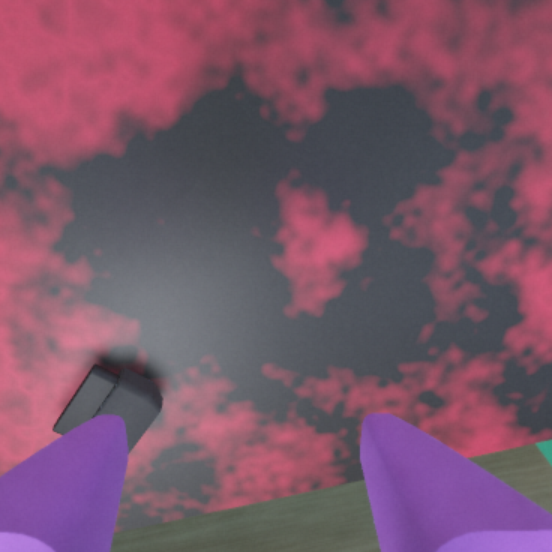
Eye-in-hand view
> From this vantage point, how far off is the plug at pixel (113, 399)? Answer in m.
0.172 metres
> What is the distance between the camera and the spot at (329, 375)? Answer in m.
0.188 metres
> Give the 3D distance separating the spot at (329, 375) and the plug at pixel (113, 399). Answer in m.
0.074 metres
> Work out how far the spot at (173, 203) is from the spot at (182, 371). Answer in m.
0.060 metres
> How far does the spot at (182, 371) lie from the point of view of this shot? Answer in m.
0.182 metres
